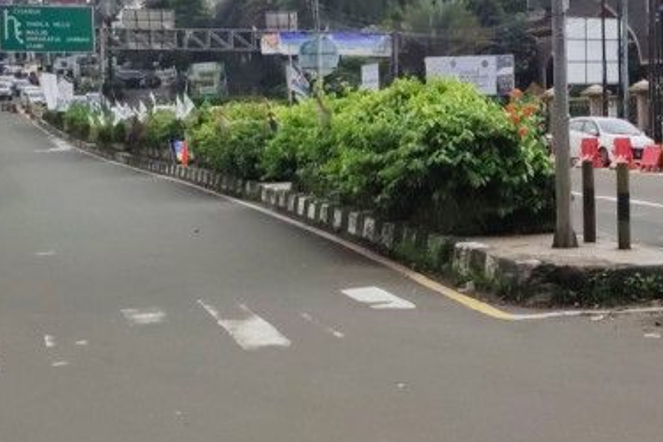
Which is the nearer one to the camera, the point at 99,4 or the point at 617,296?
the point at 617,296

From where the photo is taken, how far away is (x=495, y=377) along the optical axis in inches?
333

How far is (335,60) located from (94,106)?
11.6 metres

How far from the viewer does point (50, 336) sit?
10681 mm

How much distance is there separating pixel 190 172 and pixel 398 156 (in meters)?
20.4

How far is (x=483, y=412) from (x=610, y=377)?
3.98 ft

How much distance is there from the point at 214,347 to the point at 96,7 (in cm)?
5330

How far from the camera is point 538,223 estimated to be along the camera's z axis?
14.1 meters

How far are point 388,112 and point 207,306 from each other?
428 cm

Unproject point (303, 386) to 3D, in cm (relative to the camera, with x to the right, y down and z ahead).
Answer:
(-16, 96, 839)

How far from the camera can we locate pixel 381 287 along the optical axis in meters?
13.1

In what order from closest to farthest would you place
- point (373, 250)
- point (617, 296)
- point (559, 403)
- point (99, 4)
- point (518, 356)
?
point (559, 403) < point (518, 356) < point (617, 296) < point (373, 250) < point (99, 4)

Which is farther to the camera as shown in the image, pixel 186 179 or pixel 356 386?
pixel 186 179

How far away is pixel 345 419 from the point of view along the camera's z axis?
292 inches

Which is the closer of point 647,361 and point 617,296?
point 647,361

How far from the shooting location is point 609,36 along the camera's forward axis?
2191 inches

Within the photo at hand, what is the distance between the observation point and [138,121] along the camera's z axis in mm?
48546

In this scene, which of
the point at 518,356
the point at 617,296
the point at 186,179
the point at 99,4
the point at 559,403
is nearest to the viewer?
the point at 559,403

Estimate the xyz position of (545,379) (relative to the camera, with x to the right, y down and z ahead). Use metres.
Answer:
(1.24, 0.92, 8.34)

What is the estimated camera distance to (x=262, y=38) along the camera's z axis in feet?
250

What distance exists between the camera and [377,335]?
403 inches

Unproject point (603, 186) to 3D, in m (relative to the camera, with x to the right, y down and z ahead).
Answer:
(5.27, -0.67, 27.79)

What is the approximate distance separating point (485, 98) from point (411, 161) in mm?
1286
